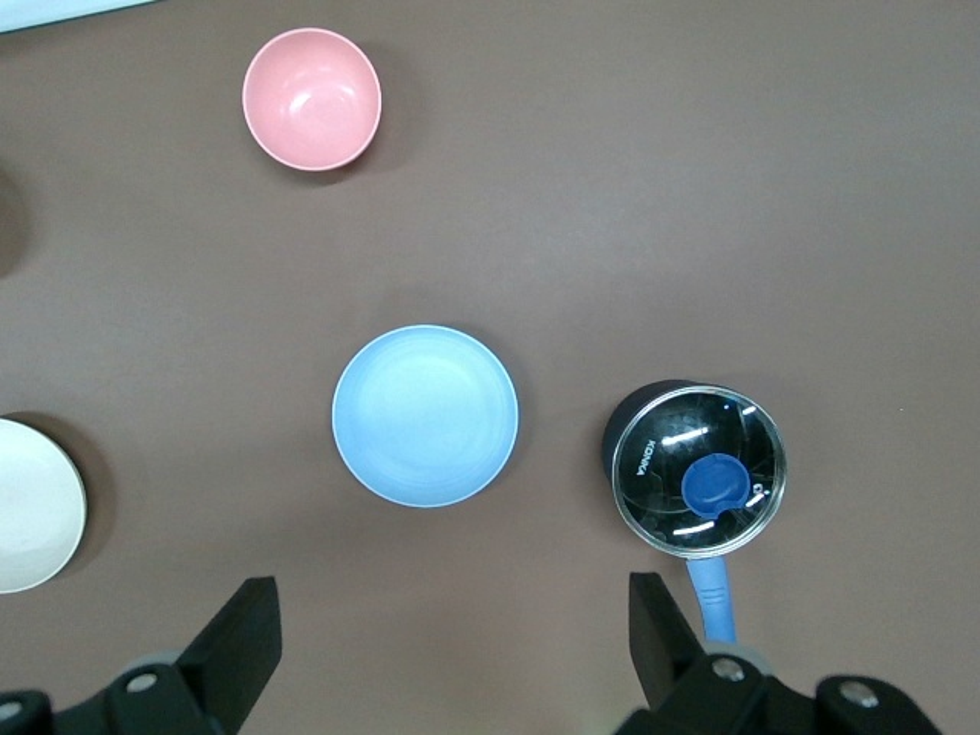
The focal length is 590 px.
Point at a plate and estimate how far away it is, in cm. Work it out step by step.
Position in the image: (423, 398)
Endpoints: (333, 416), (518, 416)
Size in the image = 518 - 333 = 185 px
True size ≈ 20.0 cm
Distance from the camera = focal length * true size / size in the image = 590 * 20.0 / 185 = 63.8 cm
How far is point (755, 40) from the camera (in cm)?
61.1
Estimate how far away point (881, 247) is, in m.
0.631
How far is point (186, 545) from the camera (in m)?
0.674
